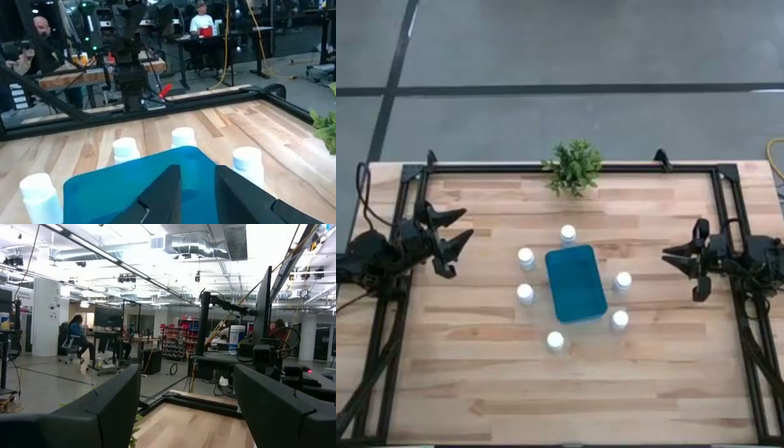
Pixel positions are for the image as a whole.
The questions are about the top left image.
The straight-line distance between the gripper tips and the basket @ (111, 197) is 30 centimeters.
